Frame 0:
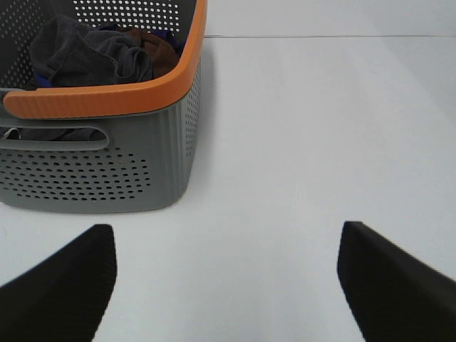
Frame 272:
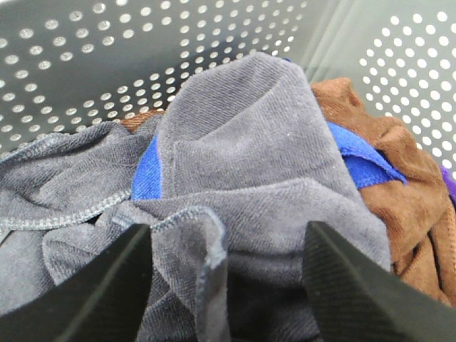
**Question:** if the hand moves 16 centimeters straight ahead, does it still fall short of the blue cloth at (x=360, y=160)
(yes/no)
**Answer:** no

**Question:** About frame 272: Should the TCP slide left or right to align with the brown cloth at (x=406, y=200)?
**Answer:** right

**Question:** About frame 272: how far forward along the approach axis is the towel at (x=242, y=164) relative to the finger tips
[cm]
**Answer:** approx. 5.2 centimeters

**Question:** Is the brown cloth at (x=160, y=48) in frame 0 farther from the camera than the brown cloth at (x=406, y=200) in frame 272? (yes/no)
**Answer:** yes

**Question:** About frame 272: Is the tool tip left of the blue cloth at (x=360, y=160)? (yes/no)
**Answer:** yes

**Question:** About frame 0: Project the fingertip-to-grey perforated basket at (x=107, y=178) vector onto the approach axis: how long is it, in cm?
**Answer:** approx. 23.1 centimeters

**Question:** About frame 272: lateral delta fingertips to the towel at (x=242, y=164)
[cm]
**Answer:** right 0.8 centimeters

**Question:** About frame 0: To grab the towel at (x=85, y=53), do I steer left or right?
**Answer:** left

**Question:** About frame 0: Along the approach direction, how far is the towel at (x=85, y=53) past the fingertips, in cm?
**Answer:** approx. 36.2 centimeters

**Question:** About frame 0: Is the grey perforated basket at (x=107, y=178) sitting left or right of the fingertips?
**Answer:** left

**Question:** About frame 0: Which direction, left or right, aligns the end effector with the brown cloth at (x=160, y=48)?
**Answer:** left

